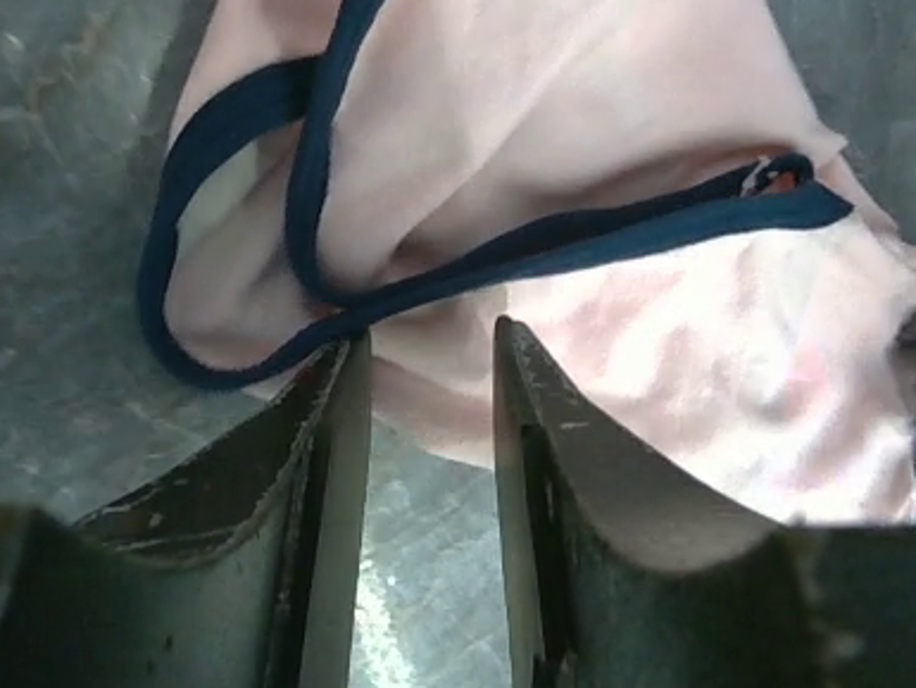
would 20 millimeters of forward travel leave the gripper short of the pink fabric seen at <576, 48>
Return JSON. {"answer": true}
In order to align with the pink fabric seen at <576, 48>, should the arm translate left or right? Return JSON. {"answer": "right"}
